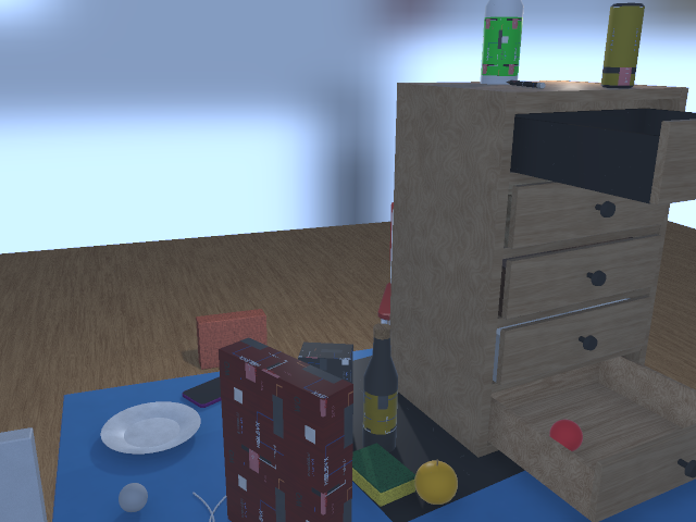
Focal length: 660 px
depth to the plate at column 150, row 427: 1228 mm
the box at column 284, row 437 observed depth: 851 mm
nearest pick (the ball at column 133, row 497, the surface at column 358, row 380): the ball at column 133, row 497
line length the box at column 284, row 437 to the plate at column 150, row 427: 481 mm
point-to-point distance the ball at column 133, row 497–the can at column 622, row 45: 1056 mm
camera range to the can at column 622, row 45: 1083 mm
